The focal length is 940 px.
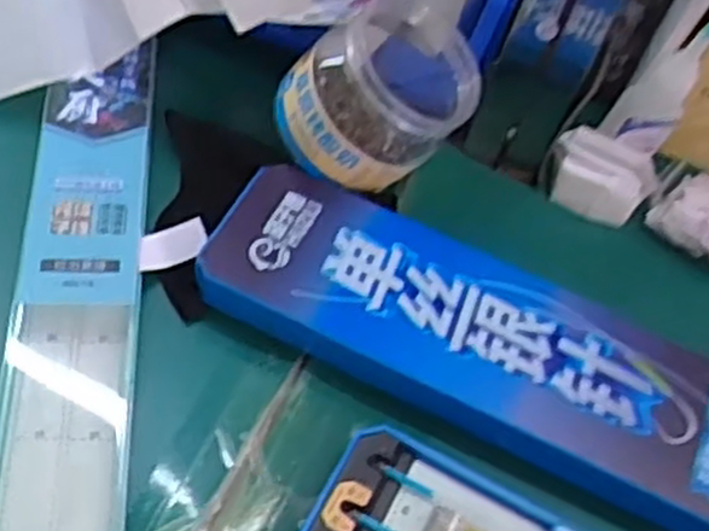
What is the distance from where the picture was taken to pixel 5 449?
1.223 ft

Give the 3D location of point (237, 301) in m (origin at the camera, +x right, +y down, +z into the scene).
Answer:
(-0.056, 0.017, 0.440)

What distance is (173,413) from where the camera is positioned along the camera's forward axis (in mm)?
420

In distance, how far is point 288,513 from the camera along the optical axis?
0.40m

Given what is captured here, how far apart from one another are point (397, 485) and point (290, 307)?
0.316 ft

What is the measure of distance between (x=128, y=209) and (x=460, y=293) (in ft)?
0.55

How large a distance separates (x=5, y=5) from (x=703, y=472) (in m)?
0.43

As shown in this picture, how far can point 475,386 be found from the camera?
43.5 cm

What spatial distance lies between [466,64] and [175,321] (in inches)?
7.90

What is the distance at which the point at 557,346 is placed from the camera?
0.45 metres

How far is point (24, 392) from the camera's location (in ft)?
1.30

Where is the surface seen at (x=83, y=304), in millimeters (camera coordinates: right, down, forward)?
(-125, 18, 423)

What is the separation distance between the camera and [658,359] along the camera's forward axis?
1.527 ft

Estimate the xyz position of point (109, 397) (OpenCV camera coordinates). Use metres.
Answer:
(-0.109, 0.059, 0.404)

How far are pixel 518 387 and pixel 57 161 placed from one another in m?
0.25

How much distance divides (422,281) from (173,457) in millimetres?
147

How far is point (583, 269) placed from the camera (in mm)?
558

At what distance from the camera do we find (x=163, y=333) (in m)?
0.45
